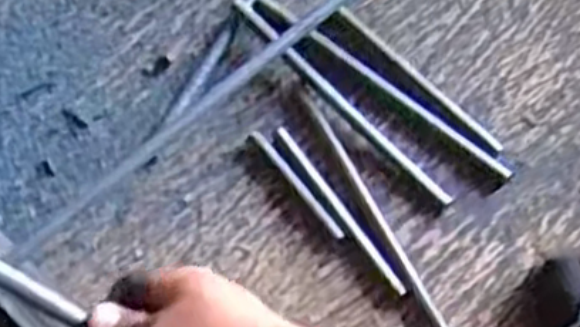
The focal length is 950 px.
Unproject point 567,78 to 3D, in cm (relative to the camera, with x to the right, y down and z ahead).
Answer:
(22.7, -6.9, 76.6)

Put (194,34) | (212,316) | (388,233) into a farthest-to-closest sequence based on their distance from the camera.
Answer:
(194,34) > (388,233) > (212,316)

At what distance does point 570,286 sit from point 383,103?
8.24 inches

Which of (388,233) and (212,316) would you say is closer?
(212,316)

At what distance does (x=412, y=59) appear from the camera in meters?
0.78

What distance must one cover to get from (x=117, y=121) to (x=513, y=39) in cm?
33.0

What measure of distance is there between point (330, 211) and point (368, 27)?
167 millimetres

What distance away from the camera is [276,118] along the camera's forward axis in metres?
0.76

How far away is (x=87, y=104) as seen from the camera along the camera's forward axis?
2.563 feet

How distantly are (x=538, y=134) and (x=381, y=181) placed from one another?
5.23 inches

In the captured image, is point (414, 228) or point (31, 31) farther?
point (31, 31)

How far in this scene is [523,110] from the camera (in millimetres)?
758

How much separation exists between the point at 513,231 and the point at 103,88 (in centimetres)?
34.6

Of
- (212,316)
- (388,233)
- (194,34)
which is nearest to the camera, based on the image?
(212,316)

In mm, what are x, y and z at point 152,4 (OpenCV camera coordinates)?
(-114, -132, 819)

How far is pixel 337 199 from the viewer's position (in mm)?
727

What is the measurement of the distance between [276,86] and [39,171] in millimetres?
196

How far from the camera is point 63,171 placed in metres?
0.76

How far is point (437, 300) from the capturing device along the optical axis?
2.278 feet

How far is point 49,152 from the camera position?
766 millimetres

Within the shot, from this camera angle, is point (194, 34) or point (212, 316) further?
point (194, 34)

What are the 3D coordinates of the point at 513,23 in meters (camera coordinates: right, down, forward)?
(0.187, -0.117, 0.790)

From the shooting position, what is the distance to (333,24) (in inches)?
30.62
